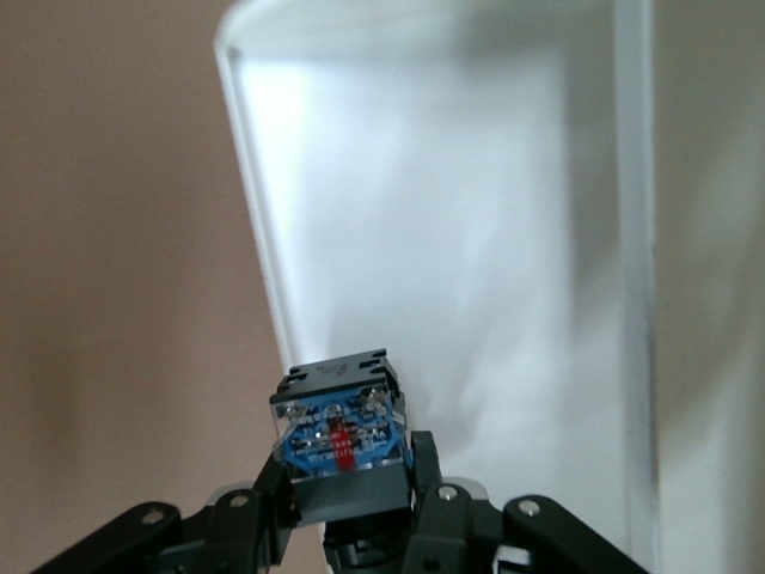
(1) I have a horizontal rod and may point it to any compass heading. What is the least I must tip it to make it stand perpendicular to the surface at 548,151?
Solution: Approximately 86 degrees
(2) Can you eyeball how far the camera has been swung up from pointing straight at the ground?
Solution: Approximately 13 degrees
